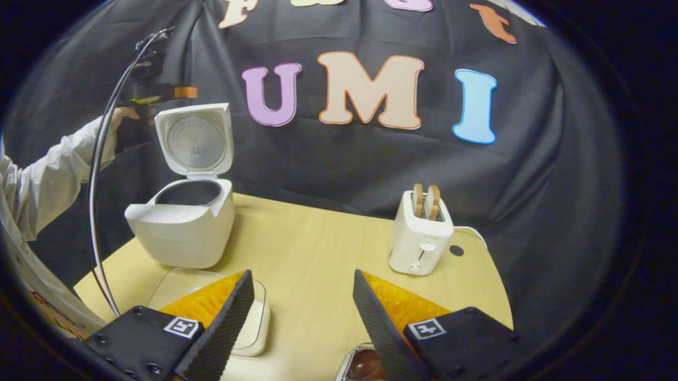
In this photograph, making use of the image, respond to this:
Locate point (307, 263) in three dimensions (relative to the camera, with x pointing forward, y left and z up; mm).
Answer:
(496, 74, -211)

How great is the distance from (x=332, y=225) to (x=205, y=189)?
430mm

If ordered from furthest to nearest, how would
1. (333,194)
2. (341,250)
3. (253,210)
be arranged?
(333,194) > (253,210) > (341,250)

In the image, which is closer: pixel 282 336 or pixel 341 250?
pixel 282 336

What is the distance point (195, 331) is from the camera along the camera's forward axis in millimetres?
53

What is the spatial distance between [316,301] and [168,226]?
0.356 metres

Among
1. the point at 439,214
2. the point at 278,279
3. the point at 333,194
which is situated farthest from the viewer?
the point at 333,194

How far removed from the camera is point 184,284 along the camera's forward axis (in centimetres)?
34.3

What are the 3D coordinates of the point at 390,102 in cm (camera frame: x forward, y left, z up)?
(62.6, -18.1, 33.0)

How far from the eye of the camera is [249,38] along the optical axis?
1.956ft

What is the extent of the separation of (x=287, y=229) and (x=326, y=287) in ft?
0.864

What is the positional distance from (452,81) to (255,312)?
2.915 ft

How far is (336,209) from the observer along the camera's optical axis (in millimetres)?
883

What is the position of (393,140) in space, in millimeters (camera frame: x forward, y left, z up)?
(689, -192, 193)

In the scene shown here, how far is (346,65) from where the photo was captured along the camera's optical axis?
0.593 m

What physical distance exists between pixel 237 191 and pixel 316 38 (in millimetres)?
897

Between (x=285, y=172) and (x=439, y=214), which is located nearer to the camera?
(x=439, y=214)

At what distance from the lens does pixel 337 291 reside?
41.9 cm

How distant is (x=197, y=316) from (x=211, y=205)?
1.408 feet

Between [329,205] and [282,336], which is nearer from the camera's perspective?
[282,336]

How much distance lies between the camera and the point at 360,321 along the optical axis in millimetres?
346

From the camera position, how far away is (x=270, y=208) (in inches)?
28.73

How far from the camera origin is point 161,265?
368mm
